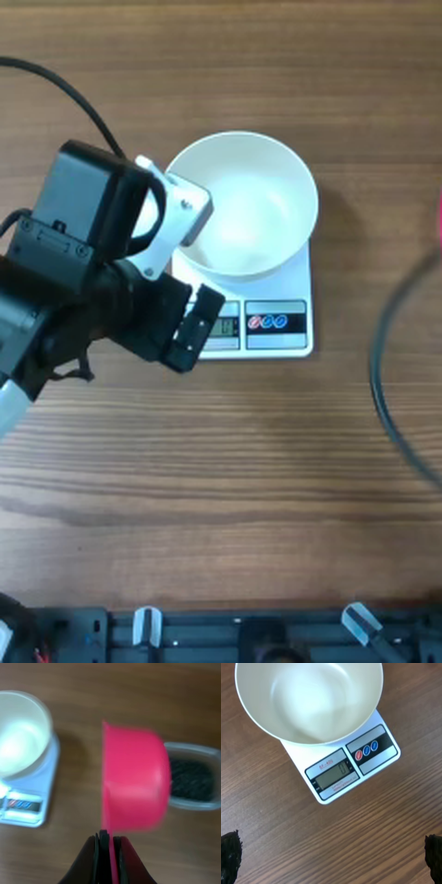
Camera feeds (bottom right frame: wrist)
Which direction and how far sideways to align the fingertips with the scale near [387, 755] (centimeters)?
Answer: Should be 7.8 cm to the right.
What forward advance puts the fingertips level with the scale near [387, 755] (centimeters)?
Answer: Looks like 22.4 cm.
